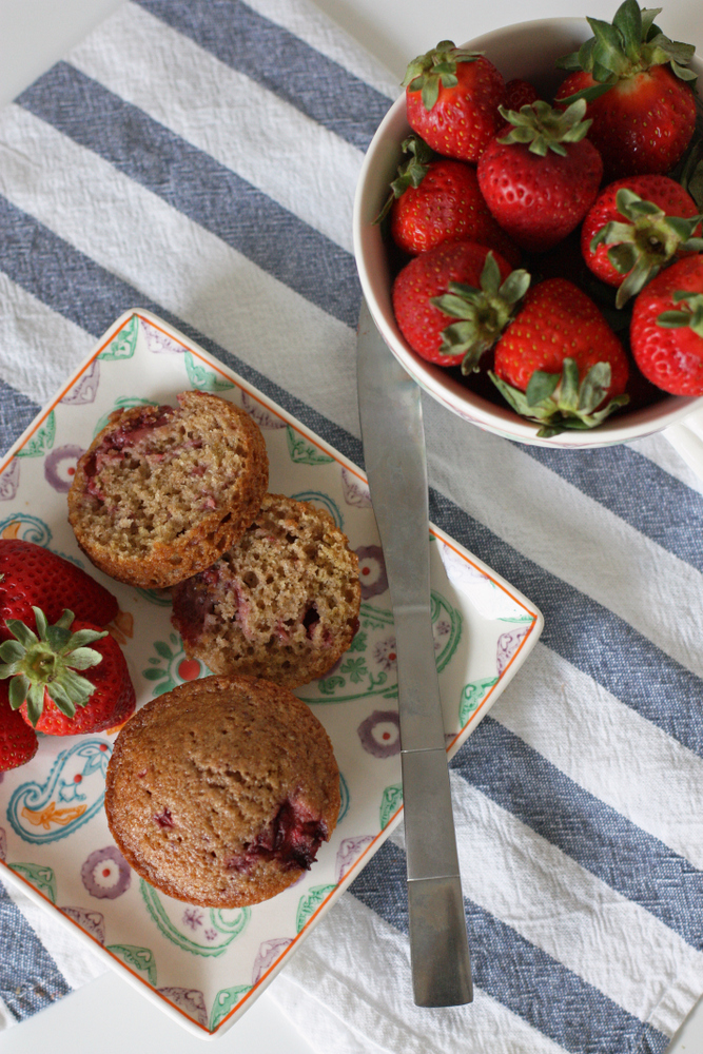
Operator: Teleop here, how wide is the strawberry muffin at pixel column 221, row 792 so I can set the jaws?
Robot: 2.7 inches.
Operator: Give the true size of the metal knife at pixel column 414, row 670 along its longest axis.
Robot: 8.9 inches.
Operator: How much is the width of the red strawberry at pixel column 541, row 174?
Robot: 1.4 inches.
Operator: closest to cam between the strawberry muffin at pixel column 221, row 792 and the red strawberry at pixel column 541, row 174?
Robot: The red strawberry.
